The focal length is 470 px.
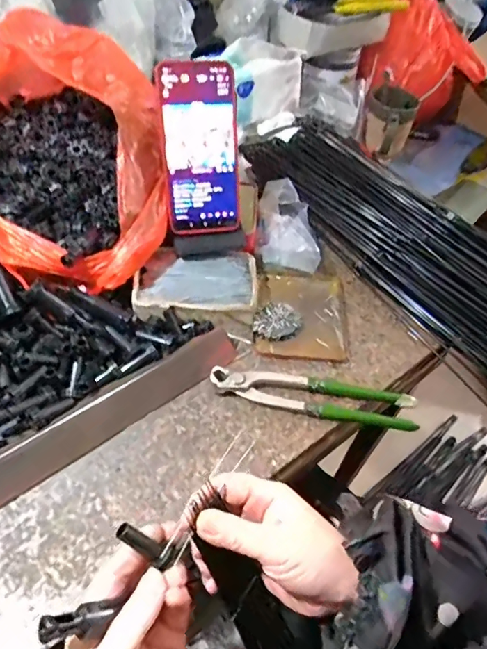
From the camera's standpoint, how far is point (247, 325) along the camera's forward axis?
496 millimetres

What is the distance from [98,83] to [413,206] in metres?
0.38

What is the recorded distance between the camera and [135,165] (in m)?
0.47

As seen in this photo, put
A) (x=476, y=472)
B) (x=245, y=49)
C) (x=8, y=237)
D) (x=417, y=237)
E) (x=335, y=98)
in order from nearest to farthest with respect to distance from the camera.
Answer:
1. (x=8, y=237)
2. (x=417, y=237)
3. (x=245, y=49)
4. (x=335, y=98)
5. (x=476, y=472)

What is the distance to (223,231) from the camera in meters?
0.52

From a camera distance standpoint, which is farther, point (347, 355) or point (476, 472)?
point (476, 472)

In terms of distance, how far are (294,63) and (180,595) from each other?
2.319 feet

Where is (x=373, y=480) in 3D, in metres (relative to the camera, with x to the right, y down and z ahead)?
(0.339, 0.408, 1.219)

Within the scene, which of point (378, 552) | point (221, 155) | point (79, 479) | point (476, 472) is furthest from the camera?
point (476, 472)

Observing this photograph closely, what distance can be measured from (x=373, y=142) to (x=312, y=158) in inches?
9.81

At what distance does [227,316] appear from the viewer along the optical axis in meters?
0.49

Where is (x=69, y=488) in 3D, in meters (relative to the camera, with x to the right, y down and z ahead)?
(-0.143, 0.135, 0.384)

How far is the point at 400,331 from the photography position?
52.7cm

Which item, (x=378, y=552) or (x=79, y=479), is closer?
(x=378, y=552)

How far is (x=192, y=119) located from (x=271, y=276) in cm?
19.4

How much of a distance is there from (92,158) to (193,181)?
11.3 centimetres

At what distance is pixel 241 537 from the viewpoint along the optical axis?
0.29 meters

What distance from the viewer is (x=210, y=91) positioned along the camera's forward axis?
1.521 ft

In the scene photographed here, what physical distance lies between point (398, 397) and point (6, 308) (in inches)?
14.91

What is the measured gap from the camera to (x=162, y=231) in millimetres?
487

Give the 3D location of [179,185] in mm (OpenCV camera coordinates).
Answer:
(-66, -145, 485)

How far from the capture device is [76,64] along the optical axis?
45.7 centimetres

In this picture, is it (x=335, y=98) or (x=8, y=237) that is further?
(x=335, y=98)
